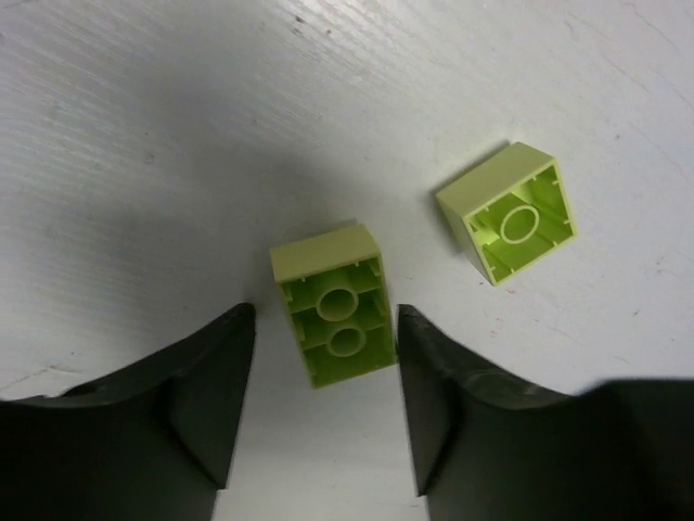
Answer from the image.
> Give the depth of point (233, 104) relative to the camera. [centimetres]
11.7
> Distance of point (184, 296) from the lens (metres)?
0.143
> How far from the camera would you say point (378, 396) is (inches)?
7.5
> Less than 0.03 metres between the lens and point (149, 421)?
no
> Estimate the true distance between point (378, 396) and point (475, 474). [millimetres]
133
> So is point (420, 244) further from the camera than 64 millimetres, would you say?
yes
